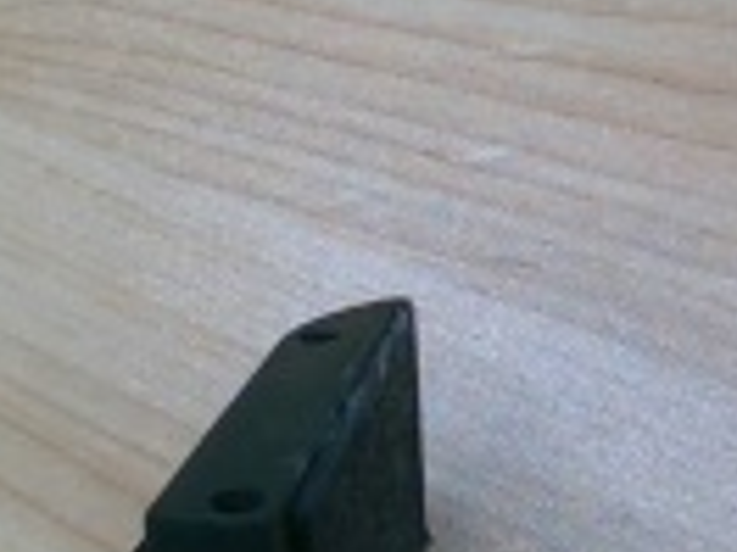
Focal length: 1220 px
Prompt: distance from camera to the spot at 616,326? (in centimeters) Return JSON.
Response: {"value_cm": 11.5}

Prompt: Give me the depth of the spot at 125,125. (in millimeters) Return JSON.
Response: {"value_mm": 140}

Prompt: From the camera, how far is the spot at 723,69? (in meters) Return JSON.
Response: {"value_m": 0.131}

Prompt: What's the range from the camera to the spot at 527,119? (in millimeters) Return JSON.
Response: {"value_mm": 131}

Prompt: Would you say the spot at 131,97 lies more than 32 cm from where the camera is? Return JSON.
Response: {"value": false}

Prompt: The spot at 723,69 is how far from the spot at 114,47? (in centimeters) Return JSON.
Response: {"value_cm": 6.8}

